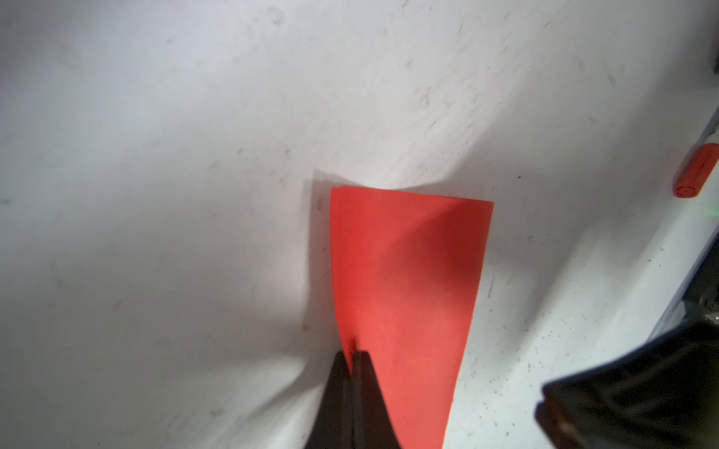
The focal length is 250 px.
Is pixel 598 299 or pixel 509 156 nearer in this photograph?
pixel 509 156

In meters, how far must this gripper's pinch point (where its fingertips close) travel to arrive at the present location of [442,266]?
0.049

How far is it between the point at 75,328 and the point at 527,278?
17.2 cm

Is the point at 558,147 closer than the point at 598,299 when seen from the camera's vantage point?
Yes

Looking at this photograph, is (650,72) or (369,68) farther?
(650,72)

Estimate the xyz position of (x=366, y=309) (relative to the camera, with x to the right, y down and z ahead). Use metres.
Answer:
(0.004, 0.032, 0.095)

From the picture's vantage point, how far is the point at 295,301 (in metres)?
0.084

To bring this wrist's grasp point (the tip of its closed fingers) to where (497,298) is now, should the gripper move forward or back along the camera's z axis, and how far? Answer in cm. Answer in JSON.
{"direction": "forward", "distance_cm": 2.9}

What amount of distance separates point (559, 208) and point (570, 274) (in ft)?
0.145

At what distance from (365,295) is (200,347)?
0.054 metres

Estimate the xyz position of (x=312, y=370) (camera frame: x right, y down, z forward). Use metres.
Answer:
(-0.016, 0.052, 0.092)

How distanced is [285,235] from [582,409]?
0.294ft

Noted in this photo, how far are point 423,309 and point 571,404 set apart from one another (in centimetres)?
5.0

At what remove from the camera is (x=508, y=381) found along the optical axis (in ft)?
0.468

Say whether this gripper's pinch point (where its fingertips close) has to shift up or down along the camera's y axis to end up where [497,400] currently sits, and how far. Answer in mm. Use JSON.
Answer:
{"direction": "down", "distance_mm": 46}

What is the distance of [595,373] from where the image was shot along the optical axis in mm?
74

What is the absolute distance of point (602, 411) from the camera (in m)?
0.063

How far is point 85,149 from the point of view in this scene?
0.056 m

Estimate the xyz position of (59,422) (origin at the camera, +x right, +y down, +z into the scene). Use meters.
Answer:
(-0.076, 0.049, 0.064)

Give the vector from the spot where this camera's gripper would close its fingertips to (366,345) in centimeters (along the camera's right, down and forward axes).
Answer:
(0.4, -0.4, 0.3)

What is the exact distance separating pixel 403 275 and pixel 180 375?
0.255 ft

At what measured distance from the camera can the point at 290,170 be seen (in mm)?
73

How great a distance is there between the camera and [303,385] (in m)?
0.092

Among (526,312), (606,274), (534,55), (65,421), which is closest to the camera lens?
(65,421)

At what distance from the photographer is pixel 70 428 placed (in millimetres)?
66

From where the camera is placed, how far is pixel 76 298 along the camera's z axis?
0.060 metres

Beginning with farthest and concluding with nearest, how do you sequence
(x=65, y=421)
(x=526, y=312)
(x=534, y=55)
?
(x=526, y=312) > (x=534, y=55) > (x=65, y=421)
